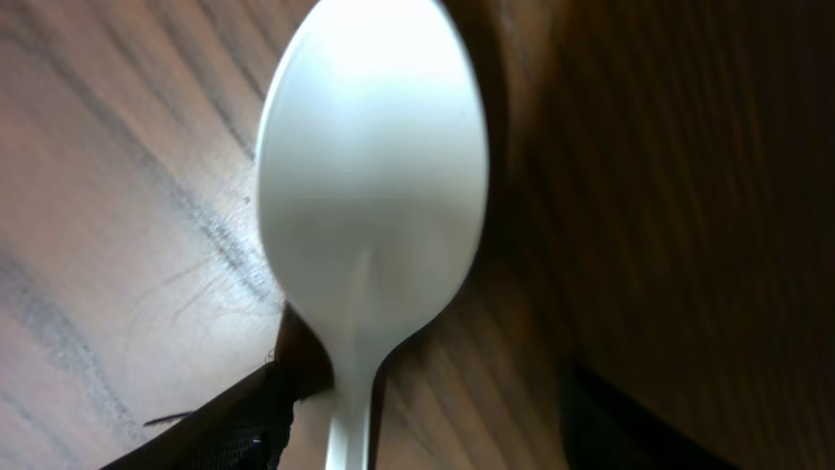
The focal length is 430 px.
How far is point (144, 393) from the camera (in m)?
0.100
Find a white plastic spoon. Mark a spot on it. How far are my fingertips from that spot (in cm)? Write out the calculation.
Where the fingertips would meet: at (416, 386), depth: about 9.5 cm
White plastic spoon: at (372, 135), depth: about 6.9 cm
Forward = object depth - fingertip depth = 6.9 - 9.5 = -2.6 cm
Right of the fingertips: about -0.7 cm
Down from the fingertips: about -5.0 cm
Distance = sqrt(forward^2 + right^2 + down^2) = sqrt((-2.6)^2 + (-0.7)^2 + (-5.0)^2) = 5.7 cm
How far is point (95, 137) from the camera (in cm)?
7.7
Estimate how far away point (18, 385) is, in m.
0.099
